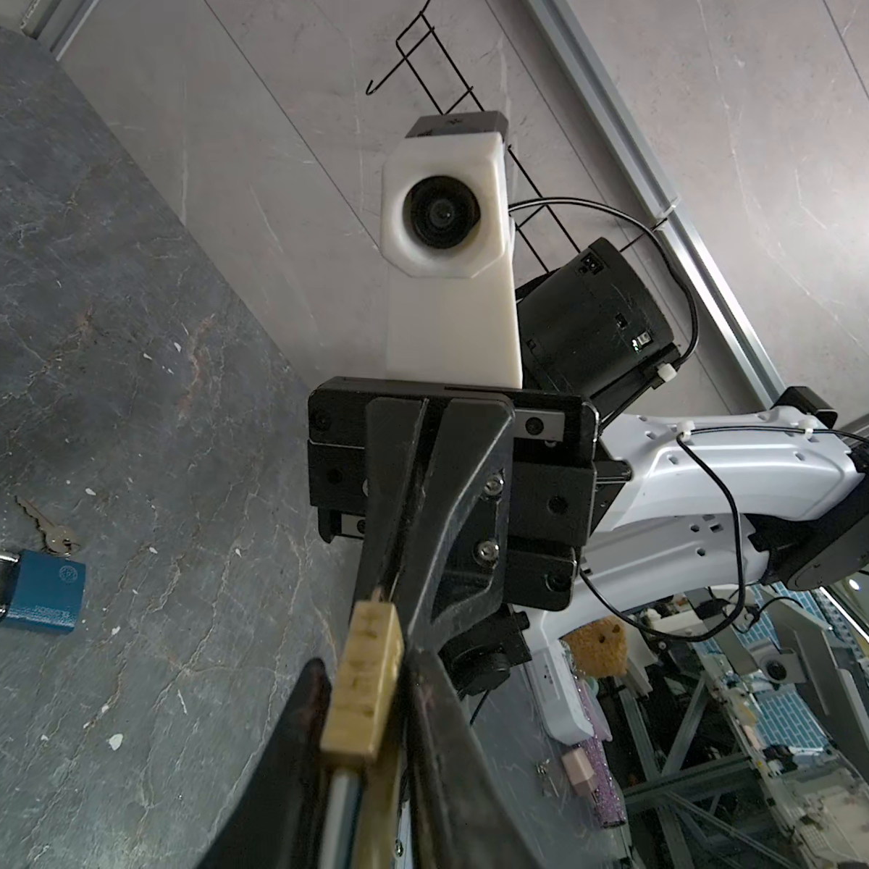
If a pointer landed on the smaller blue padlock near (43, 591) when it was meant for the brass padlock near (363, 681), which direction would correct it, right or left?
right

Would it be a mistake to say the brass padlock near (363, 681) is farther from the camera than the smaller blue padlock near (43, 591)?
yes

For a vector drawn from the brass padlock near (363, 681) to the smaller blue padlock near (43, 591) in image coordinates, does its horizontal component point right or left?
left

